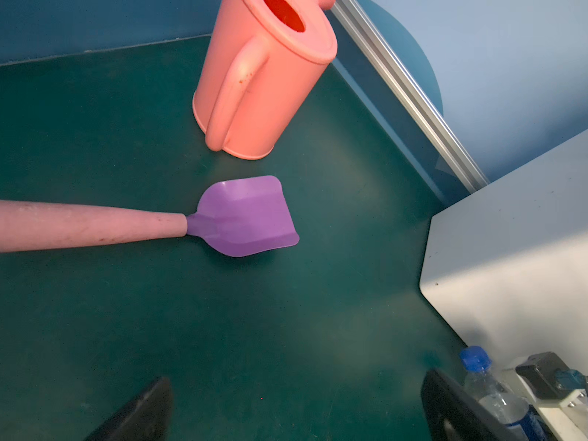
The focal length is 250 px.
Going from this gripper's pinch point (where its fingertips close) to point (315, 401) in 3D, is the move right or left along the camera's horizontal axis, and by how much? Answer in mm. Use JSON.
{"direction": "right", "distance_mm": 20}

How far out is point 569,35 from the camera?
356mm

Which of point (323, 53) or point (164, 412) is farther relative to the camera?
point (323, 53)

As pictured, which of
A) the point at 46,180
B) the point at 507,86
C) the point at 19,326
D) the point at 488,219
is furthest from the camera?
the point at 507,86

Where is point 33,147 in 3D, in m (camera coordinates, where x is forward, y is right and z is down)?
(0.168, -0.174, -0.045)

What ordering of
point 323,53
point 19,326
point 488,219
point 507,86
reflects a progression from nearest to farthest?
point 19,326, point 323,53, point 488,219, point 507,86

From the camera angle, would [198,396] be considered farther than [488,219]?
No

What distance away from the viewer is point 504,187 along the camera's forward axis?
0.351m

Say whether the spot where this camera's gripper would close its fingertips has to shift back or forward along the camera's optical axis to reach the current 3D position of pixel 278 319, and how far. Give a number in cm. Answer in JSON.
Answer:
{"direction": "forward", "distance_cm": 12.2}

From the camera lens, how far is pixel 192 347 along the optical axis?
0.550 ft

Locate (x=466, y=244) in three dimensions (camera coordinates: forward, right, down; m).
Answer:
(0.327, 0.229, 0.031)

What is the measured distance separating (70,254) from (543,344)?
19.09 inches

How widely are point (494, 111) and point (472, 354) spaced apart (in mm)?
368

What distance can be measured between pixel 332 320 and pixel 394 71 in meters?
0.393

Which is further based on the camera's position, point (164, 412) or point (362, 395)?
point (362, 395)

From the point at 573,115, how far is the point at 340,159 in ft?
1.189

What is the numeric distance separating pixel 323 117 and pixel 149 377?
1.207 ft

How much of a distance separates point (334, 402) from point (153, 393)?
183 mm

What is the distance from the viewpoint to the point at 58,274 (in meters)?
0.146

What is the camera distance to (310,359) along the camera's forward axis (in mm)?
213

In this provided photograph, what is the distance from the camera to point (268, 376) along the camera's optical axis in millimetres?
187

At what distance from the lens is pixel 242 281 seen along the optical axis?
8.20 inches

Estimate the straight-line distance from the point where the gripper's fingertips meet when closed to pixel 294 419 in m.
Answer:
0.129

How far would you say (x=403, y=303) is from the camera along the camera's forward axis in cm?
31.9

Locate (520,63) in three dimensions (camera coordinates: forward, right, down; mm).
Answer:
(391, 340, -219)

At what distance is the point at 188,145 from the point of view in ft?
0.770

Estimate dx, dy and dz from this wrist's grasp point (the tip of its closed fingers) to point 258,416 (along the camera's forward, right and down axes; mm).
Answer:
(82, -24, 77)
